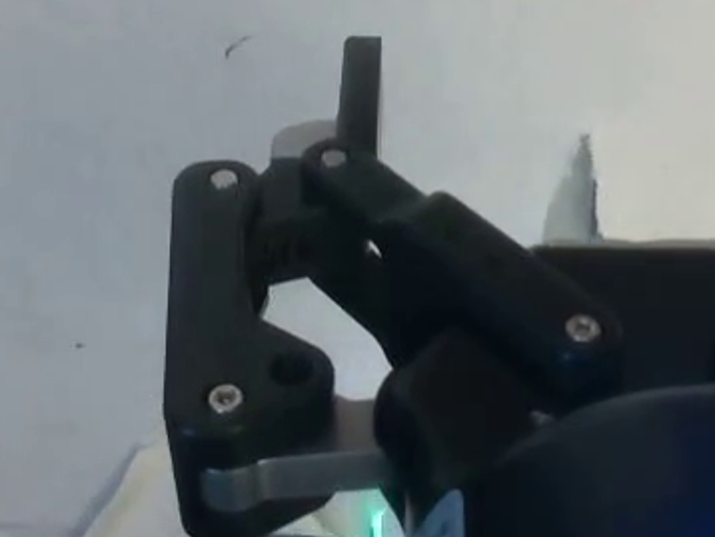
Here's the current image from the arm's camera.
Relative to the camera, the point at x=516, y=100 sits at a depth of 51.0 centimeters.
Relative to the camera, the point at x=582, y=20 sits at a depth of 48.0 centimeters.
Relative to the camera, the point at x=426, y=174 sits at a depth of 54.2 centimeters.
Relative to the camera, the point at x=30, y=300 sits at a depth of 61.2 centimeters.
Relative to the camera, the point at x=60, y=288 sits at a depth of 60.6 centimeters.
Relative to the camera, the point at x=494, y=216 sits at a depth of 55.8 centimeters.
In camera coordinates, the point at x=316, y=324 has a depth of 62.1 centimeters.
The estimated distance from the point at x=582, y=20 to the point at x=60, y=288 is 28.7 centimeters.
